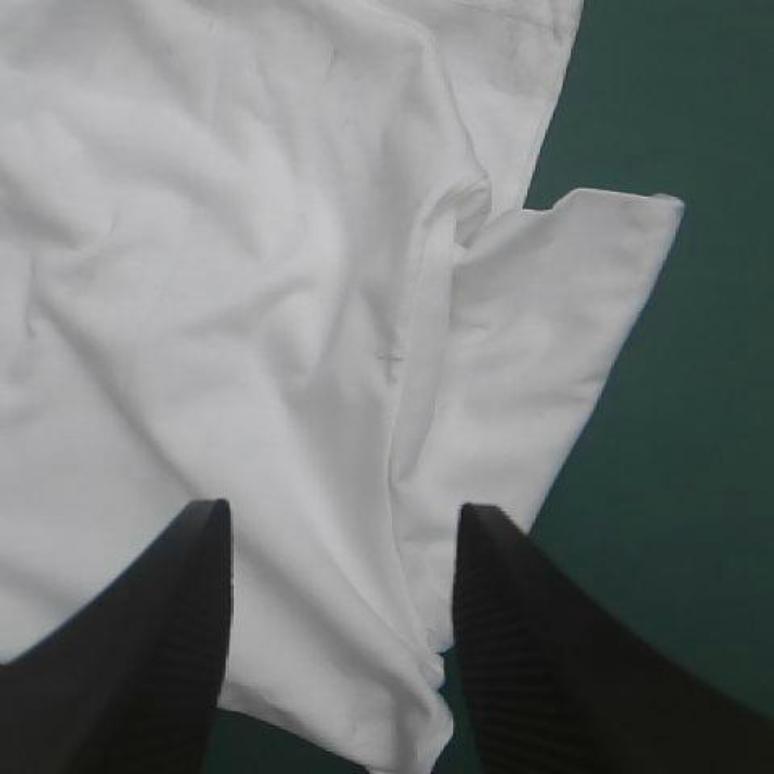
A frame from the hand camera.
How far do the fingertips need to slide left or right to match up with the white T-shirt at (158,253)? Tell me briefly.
Best guess: 75 mm to the left.
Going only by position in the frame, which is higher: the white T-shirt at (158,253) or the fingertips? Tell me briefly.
In the frame, the white T-shirt at (158,253) appears higher than the fingertips.
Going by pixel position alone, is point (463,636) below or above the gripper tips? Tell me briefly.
Point (463,636) appears below the gripper tips in the frame.
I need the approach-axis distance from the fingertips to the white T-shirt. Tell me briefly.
Something like 220 mm.
